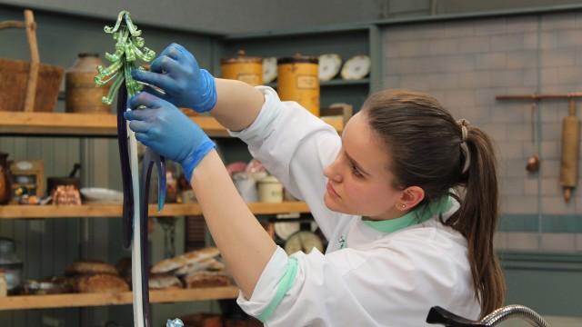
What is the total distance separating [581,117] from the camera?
4.96 metres

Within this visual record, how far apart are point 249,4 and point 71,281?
303 centimetres

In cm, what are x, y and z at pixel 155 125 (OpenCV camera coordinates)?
(-20, -6, 131)

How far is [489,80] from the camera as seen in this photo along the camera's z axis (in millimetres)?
5168

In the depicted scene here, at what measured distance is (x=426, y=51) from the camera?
5254 millimetres

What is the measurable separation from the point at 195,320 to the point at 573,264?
7.25 ft

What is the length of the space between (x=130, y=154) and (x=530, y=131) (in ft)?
13.4

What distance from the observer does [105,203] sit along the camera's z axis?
11.4 feet

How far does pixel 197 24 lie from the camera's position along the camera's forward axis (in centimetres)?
568

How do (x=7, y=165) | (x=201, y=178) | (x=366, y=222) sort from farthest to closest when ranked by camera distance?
1. (x=7, y=165)
2. (x=366, y=222)
3. (x=201, y=178)

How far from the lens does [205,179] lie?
1365 mm

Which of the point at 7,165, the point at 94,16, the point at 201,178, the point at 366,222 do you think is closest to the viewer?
the point at 201,178

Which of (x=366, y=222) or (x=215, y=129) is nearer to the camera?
(x=366, y=222)

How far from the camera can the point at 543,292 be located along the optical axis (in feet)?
16.1

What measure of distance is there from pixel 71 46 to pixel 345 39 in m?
1.67

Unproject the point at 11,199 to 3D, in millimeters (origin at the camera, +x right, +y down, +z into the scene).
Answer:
(-1048, 135, 3328)

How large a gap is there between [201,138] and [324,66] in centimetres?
396

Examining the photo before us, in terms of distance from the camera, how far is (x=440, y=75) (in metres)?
5.24

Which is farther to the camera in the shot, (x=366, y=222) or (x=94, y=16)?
(x=94, y=16)

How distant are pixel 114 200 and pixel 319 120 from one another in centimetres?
183

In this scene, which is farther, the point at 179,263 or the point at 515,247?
the point at 515,247

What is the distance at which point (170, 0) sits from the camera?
550 centimetres

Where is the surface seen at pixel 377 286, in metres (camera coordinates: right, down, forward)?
(0.14, 0.20, 1.45)
